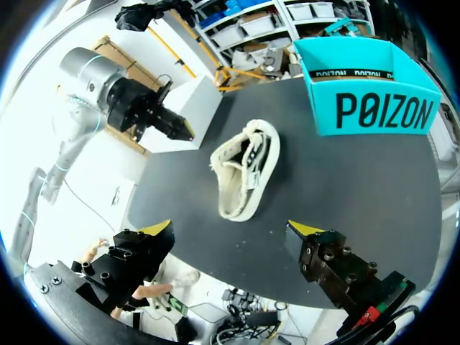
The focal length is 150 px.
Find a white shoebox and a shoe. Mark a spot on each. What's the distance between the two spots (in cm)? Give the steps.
White shoebox: at (195, 100), depth ≈ 50.9 cm
Shoe: at (243, 163), depth ≈ 28.6 cm
Offset in the image plane ≈ 28.8 cm
Depth offset = 50.9 − 28.6 = 22.3 cm
Straight-line distance = √(offset in the image plane² + depth offset²) = √(28.8² + 22.3²) = 36.4 cm
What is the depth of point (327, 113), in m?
0.26
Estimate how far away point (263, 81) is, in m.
1.71
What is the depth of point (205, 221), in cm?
38.7
